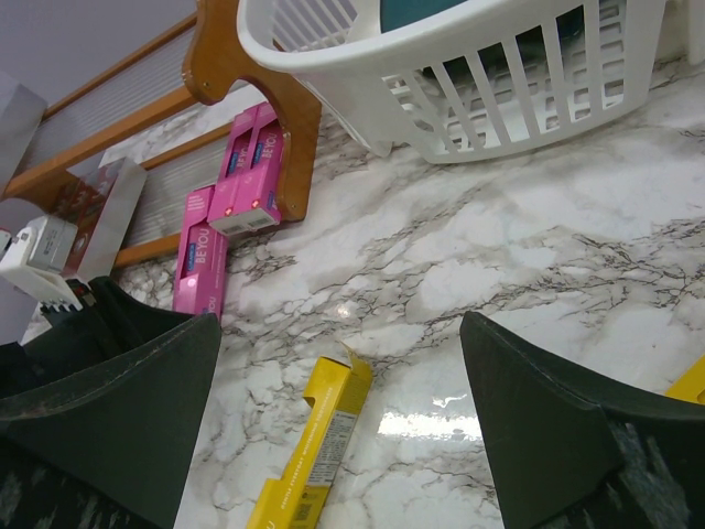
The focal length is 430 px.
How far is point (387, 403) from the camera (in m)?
0.329
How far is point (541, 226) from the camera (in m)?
0.326
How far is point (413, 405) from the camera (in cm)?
31.8
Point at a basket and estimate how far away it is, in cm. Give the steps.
Position in the image: (448, 85)
Opposite edges: (301, 81), (649, 81)
Span in pixels = 649 − 301 = 348 px
Actual span ≈ 24.4 cm
Depth = focal length × actual span / span in pixels = 430 × 24.4 / 348 = 30.1 cm
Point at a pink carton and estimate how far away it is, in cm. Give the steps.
Position in the image: (199, 281)
Opposite edges: (180, 248), (226, 252)
Span in pixels = √((226 − 180)² + (252 − 248)²) = 46 px
Actual span ≈ 4.8 cm
Depth = focal length × actual span / span in pixels = 430 × 4.8 / 46 = 44.9 cm
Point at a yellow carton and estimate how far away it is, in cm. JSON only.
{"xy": [290, 504], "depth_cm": 29.5}
